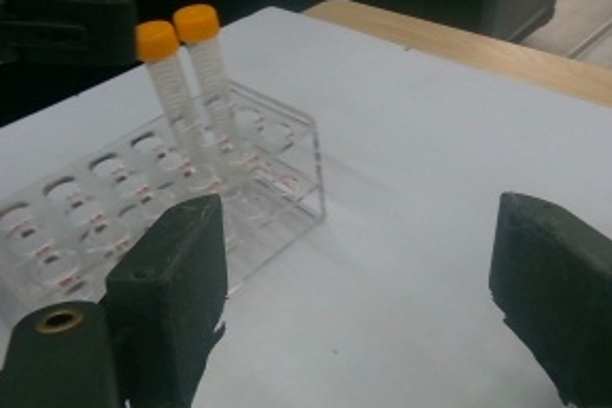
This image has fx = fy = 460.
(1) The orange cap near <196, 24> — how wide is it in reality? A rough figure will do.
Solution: ~2 cm
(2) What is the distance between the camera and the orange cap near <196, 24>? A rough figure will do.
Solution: ~22 cm
